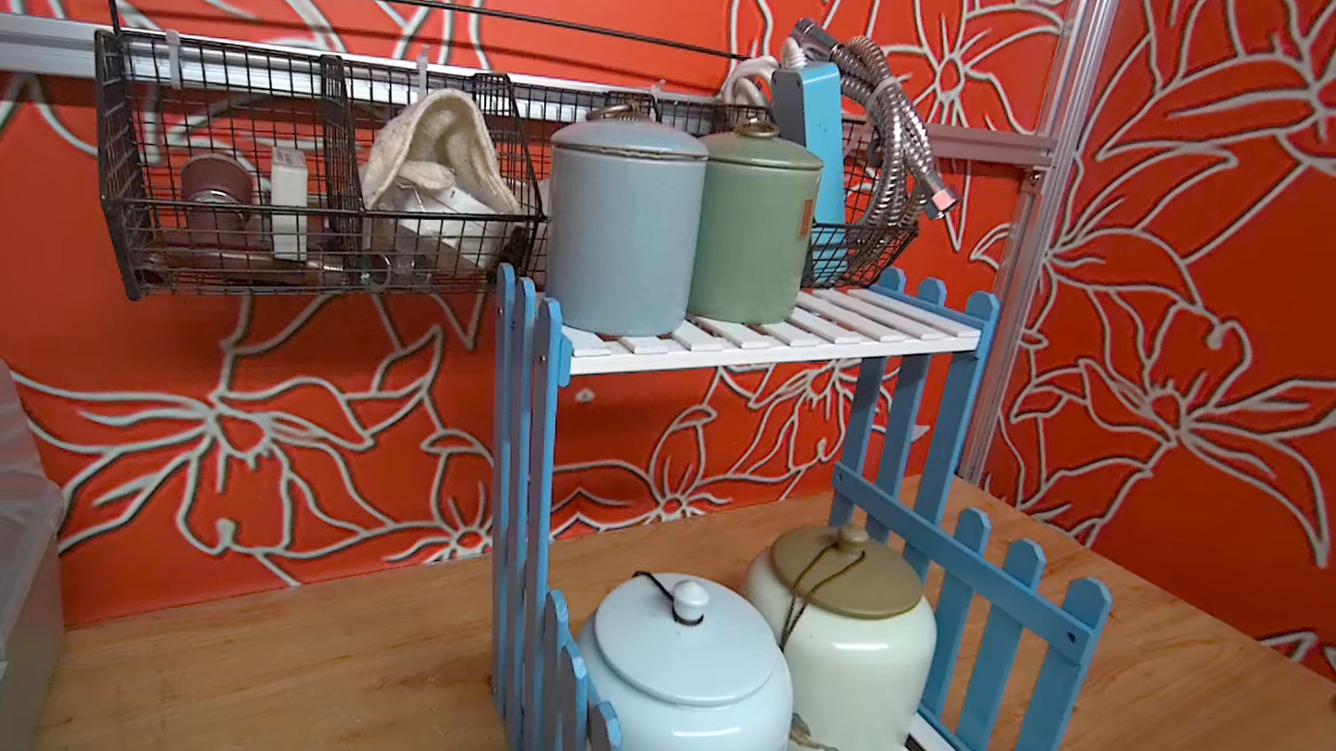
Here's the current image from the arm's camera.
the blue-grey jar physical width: 0.073 m.
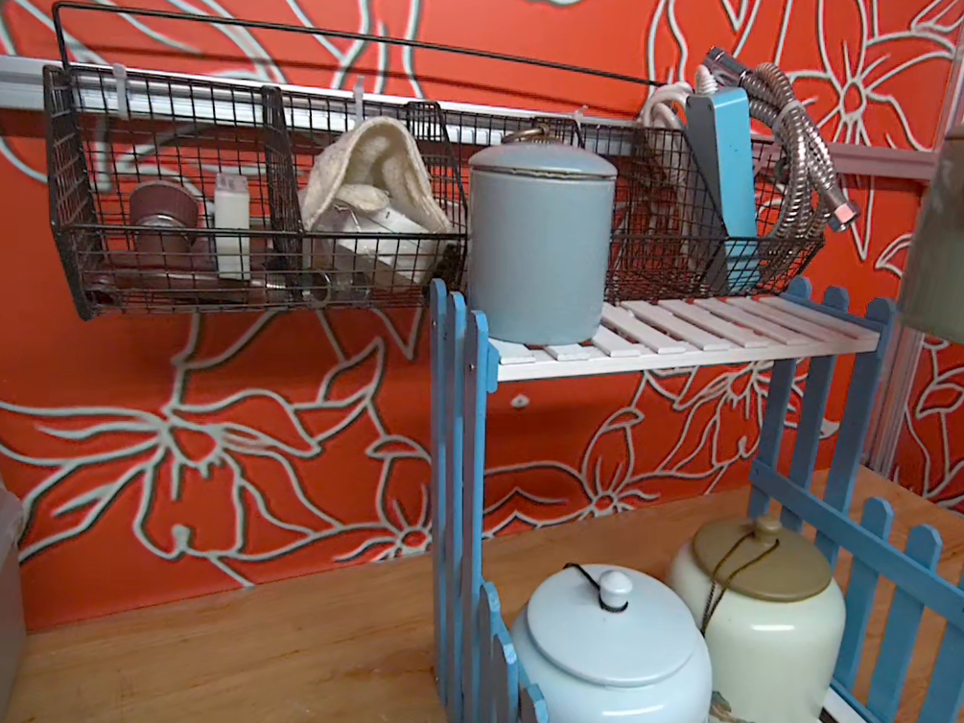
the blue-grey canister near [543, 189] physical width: 0.072 m.
